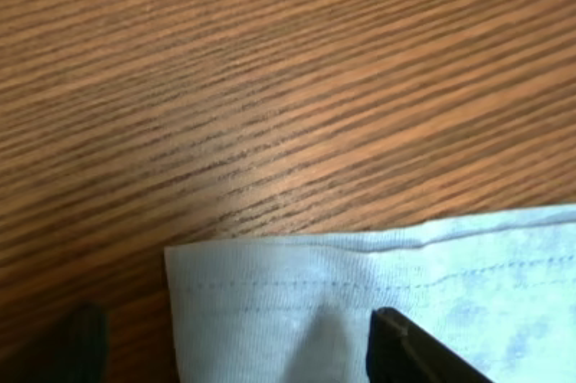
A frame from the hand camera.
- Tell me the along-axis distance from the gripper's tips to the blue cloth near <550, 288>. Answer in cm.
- Roughly 2.7 centimetres.
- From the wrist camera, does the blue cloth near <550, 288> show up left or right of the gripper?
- Right, as far as I can tell.
